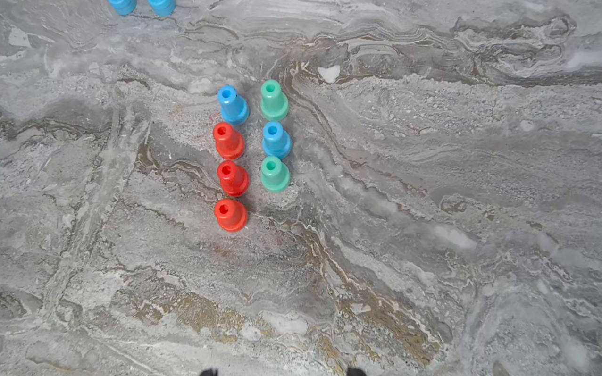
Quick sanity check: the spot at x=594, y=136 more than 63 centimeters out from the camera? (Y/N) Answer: N
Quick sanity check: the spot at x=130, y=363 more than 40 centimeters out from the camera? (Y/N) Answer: N
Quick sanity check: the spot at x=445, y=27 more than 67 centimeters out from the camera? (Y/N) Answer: N
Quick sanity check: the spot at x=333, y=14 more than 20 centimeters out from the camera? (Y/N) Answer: Y
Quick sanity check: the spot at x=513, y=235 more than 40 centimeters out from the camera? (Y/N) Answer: N
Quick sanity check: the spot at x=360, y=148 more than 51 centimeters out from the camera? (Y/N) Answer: N
